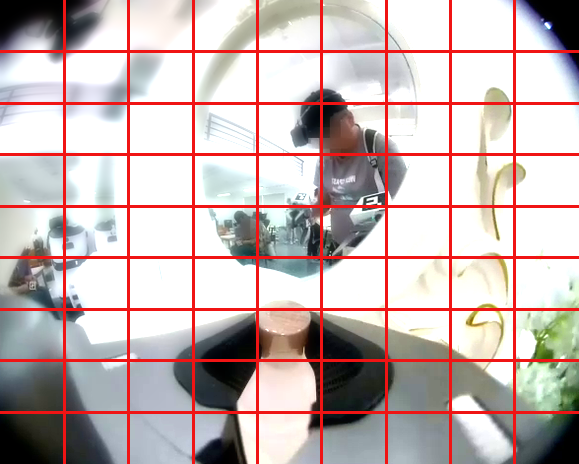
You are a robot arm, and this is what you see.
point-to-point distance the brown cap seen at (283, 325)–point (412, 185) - 5.2 inches
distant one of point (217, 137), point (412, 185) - point (217, 137)
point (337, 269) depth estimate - 5.2 inches
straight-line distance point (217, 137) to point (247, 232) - 105.7 inches
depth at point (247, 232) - 123.3 inches
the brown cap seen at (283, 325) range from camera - 3.1 inches
